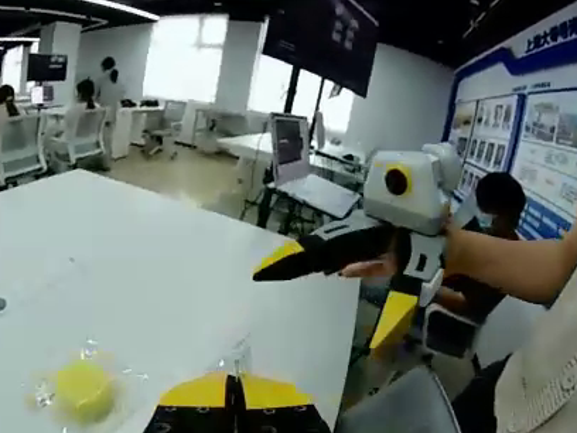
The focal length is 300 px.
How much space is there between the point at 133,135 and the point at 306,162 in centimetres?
411.2

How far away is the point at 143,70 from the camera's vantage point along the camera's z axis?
4949mm

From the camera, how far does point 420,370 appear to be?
333 millimetres

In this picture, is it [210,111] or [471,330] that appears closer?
[471,330]

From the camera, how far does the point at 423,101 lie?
13.431 feet

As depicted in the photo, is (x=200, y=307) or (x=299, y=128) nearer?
(x=200, y=307)

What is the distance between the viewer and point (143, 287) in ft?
1.753

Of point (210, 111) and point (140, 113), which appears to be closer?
point (140, 113)

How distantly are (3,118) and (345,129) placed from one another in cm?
444.2

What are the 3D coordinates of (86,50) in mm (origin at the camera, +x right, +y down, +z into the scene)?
(-4321, -3944, 4895)

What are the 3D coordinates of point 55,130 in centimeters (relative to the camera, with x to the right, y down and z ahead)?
(-240.8, -97.8, 238.5)

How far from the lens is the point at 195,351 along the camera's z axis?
17.00 inches

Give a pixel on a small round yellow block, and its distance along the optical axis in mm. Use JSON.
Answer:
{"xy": [84, 391], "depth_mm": 259}

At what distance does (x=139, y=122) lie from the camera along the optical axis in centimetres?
425.4

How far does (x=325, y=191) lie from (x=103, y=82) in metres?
3.169

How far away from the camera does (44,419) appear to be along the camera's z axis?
8.53 inches

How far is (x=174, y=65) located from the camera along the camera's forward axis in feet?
15.996

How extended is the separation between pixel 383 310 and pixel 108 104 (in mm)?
3784
